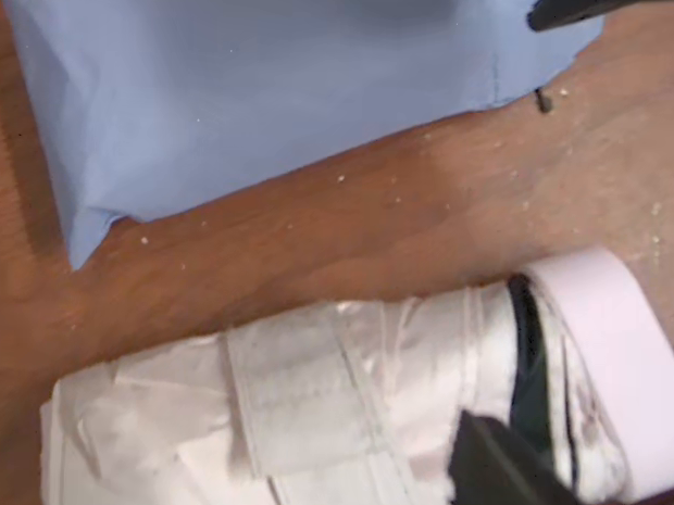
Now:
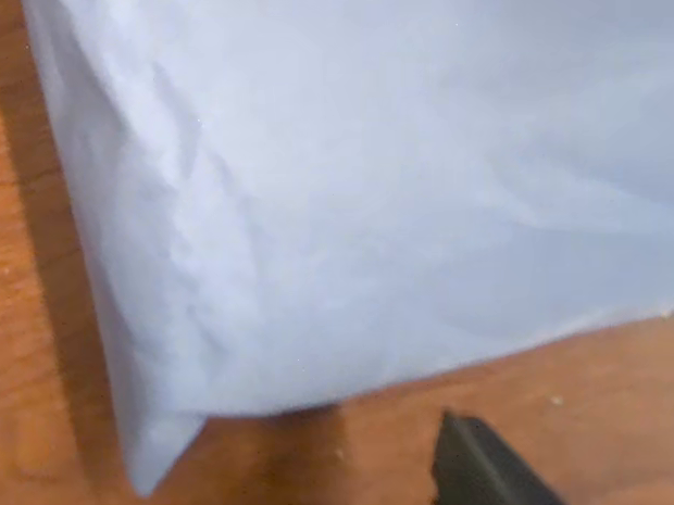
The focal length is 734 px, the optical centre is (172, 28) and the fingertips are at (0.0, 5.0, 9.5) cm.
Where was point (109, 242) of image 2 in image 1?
[60, 140]
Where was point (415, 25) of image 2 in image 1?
[202, 31]
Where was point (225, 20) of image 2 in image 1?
[118, 40]
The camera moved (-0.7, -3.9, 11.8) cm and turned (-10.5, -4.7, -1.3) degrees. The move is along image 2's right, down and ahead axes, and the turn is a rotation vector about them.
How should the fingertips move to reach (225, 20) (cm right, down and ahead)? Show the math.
In image 1: (118, 40)
Lens distortion: small
Without the rotation = (118, 40) rotated by (10.5, 4.7, 1.3) degrees = (179, -96)
Shift in y = -96 − 20 = -116 px
Pixels from centre = -96 − 28 = -124 px
Depth = (focal length × move down − pixels from centre × move ahead) / shift = (734 × (-3.9) − (-124) × 11.8) / (-116) = (-2862.6 − (-1463.2)) / (-116) = -1399.4 / (-116) = 12.1 cm
Right of the camera = (x − centre x) × depth / focal length = (225 − 172) × 12.1 / 734 = 0.9 cm
Down from the camera = (y − centre y) × depth / focal length = (20 − 28) × 12.1 / 734 = -0.1 cm
From the fingertips = (right, down, depth) − fingertips = (0.9, -0.1, 12.1) − (0.0, 5.0, 9.5) = (0.9, -5.1, 2.6) cm
Between the fingers? no
